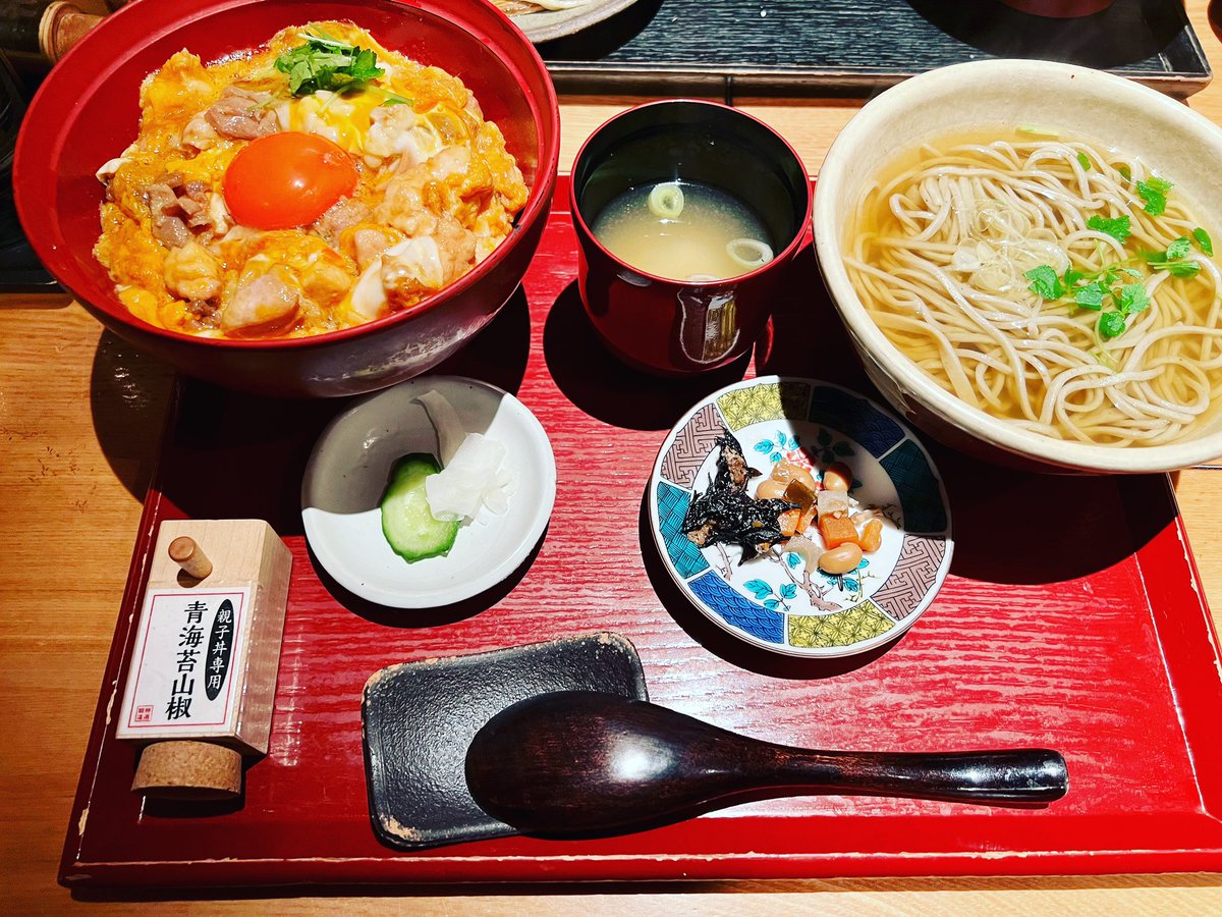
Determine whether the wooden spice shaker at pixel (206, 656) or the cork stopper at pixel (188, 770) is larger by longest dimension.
The wooden spice shaker.

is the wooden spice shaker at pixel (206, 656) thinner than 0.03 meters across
No.

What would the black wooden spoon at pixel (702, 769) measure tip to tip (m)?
About 0.173 meters.

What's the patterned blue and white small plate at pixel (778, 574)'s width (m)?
About 0.103 meters.

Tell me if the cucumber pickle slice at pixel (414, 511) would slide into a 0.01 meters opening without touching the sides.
No.

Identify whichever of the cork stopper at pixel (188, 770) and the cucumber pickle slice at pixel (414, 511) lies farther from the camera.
The cucumber pickle slice.

